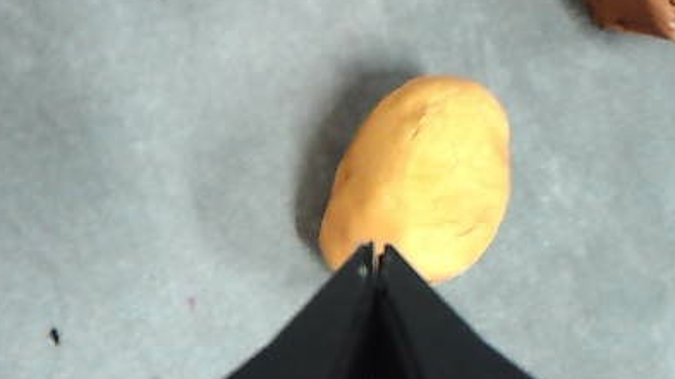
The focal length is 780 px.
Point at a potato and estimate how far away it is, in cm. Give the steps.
Position in the image: (423, 174)
Edge pixels: (336, 166), (510, 187)
Span in pixels = sqrt((510 - 336)**2 + (187 - 166)**2) = 175 px
True span ~ 6.3 cm
Distance = focal length * true span / span in pixels = 780 * 6.3 / 175 = 28.1 cm
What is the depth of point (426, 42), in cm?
34.7
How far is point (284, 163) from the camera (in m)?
0.29
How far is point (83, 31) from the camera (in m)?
0.26
